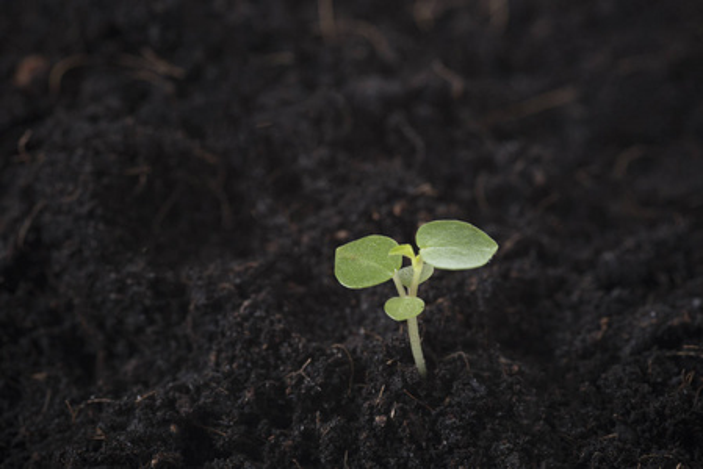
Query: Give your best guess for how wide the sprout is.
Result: 3.5 centimeters
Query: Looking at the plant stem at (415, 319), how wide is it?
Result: My estimate is 0.2 centimeters.
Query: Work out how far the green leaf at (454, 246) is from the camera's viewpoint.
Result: It's 23.3 centimeters away.
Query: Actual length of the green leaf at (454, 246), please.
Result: Roughly 1.8 centimeters.
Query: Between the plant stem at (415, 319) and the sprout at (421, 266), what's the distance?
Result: Just about 1.3 centimeters.
